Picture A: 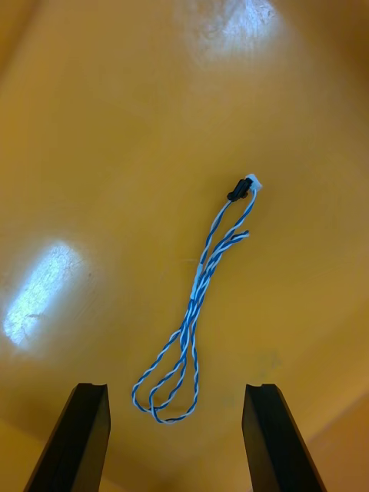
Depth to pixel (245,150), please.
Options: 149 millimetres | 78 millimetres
149 millimetres

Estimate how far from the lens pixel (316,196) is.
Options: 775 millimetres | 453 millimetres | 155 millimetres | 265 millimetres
155 millimetres

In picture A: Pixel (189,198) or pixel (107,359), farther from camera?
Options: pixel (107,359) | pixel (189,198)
pixel (107,359)

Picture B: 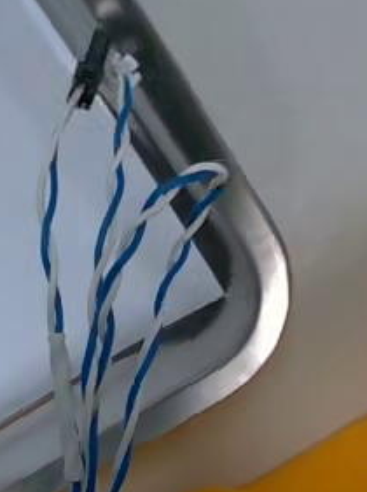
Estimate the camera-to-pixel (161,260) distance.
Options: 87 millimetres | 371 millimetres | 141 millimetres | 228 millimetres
228 millimetres

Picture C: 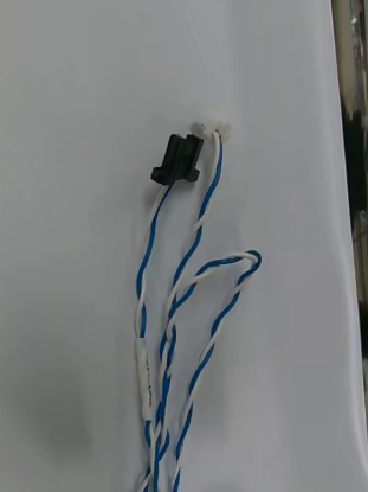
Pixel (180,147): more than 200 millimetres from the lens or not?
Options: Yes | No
No

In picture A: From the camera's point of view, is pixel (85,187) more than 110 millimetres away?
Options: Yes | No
Yes

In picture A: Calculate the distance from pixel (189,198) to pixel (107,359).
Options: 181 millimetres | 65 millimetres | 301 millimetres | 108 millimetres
108 millimetres

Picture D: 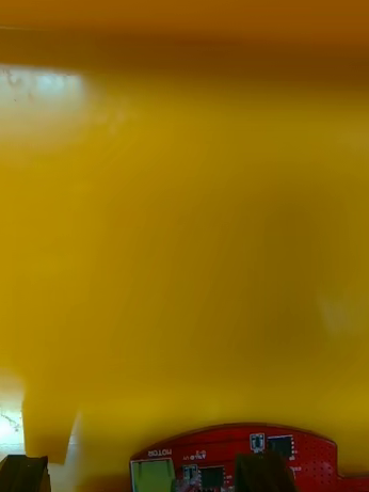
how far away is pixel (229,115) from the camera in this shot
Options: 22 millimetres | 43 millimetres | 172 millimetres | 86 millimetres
86 millimetres

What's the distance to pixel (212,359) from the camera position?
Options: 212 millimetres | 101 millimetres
101 millimetres

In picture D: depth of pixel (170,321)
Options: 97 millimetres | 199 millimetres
97 millimetres

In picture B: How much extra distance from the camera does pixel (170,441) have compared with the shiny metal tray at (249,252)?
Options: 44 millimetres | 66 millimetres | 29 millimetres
44 millimetres

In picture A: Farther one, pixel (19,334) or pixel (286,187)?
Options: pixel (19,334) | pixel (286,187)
pixel (19,334)

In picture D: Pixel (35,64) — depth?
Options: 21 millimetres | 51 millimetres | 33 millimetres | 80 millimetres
80 millimetres

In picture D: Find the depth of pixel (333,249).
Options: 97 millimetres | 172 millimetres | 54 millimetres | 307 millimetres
97 millimetres

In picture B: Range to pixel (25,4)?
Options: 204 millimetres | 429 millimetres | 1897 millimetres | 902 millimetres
204 millimetres

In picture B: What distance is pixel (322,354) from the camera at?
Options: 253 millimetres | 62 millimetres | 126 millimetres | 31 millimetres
253 millimetres

